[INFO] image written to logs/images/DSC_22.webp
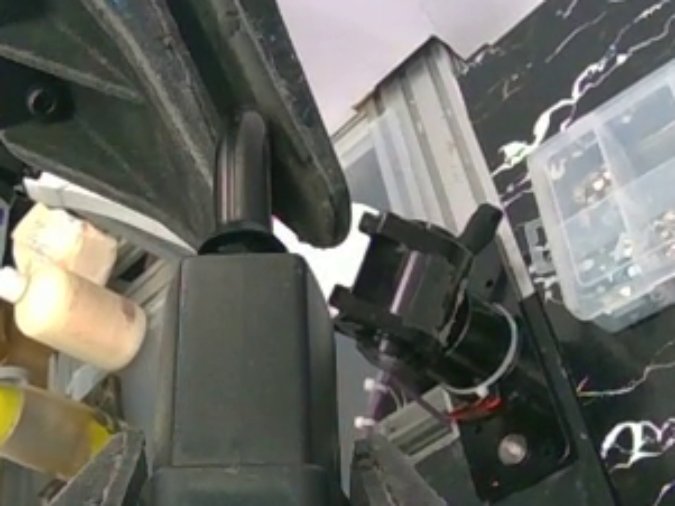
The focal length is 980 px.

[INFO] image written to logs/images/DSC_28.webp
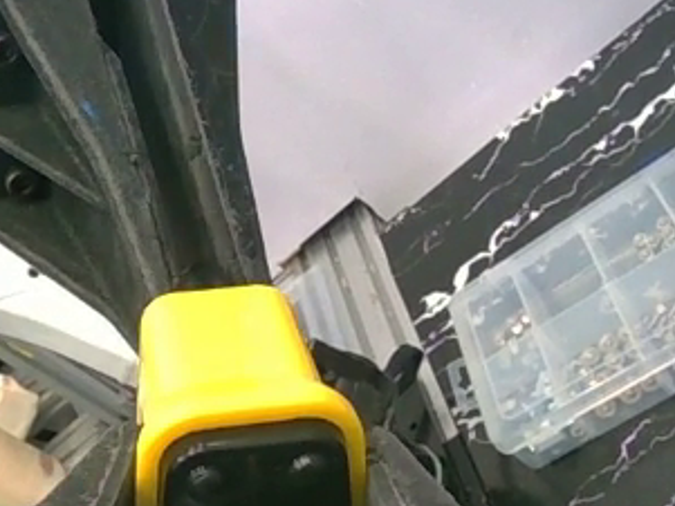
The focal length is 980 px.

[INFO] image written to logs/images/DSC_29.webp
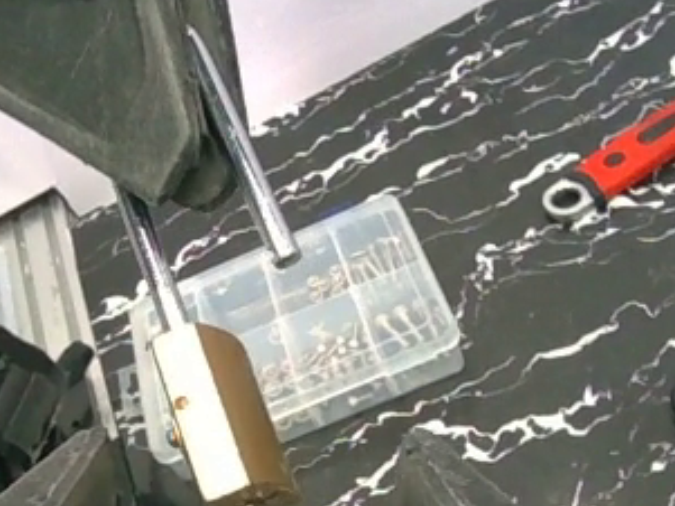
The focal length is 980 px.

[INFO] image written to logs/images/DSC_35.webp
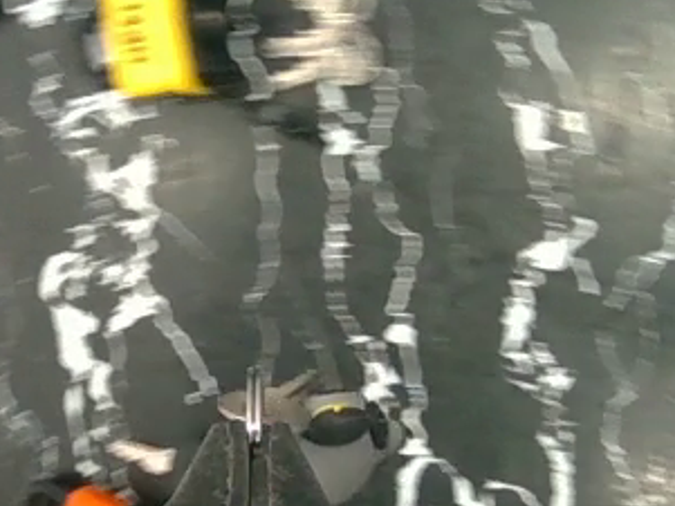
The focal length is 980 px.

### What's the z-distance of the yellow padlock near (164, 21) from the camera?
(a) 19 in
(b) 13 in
b

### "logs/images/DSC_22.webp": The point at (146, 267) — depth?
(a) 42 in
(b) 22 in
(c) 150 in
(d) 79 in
a

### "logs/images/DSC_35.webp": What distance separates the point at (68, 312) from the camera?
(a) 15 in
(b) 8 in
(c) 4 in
a

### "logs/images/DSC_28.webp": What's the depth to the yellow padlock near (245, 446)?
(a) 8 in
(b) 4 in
b

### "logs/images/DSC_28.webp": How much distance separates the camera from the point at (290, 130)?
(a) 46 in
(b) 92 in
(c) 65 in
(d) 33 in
d

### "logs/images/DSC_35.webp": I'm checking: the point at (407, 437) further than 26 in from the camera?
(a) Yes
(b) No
b

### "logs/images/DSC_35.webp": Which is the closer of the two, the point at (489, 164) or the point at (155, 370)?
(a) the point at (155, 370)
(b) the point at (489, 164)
b

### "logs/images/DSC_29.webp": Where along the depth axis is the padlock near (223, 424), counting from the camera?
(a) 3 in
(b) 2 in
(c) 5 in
c

